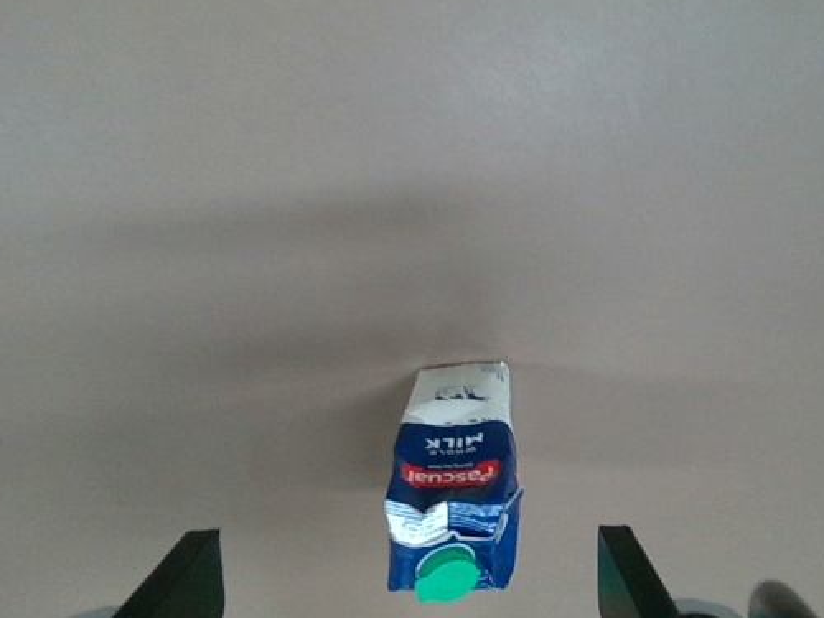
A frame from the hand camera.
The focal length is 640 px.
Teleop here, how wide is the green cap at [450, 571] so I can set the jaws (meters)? 0.032 m
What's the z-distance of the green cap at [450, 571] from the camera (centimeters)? 33.3 cm
